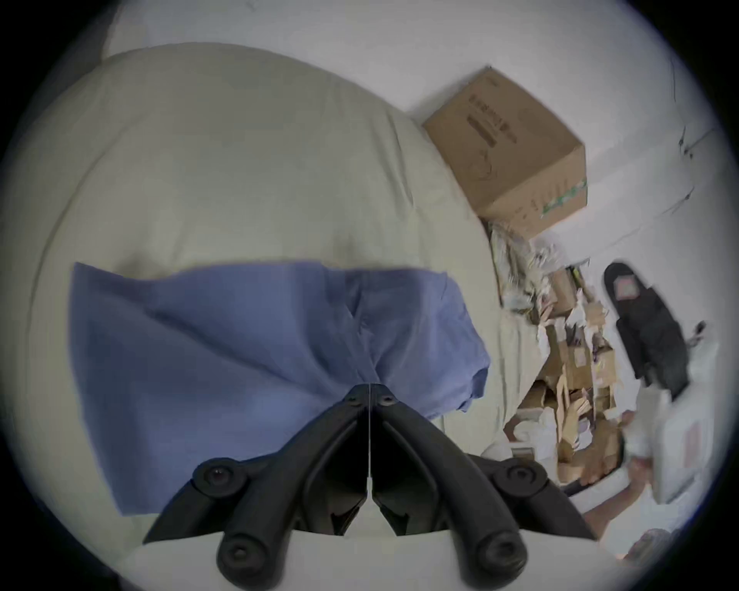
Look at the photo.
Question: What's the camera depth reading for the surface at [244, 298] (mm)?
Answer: 155 mm.

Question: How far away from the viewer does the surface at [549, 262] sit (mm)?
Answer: 1040 mm.

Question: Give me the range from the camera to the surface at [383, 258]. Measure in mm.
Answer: 286 mm.

